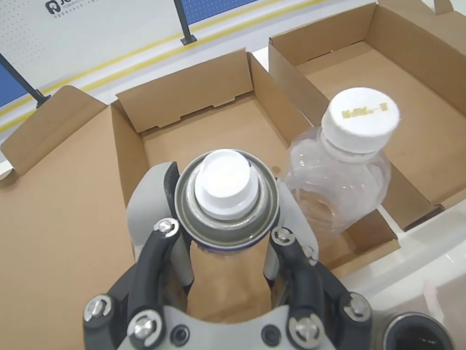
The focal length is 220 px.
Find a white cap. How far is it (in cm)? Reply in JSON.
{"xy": [226, 182], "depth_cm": 9.3}
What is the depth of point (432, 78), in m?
0.313
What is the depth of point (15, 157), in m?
0.322
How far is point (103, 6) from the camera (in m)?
1.647
